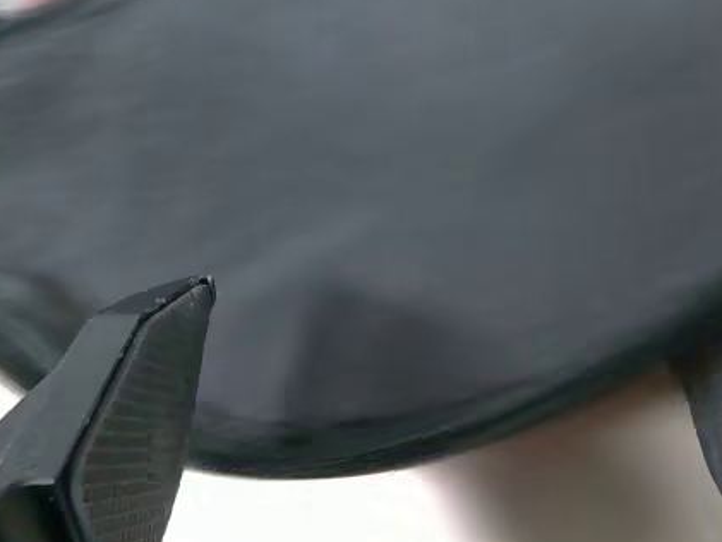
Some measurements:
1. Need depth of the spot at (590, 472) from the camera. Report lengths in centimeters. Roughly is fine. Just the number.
10
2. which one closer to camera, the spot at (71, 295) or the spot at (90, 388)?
spot at (90, 388)
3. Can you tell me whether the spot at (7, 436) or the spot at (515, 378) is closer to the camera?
spot at (7, 436)
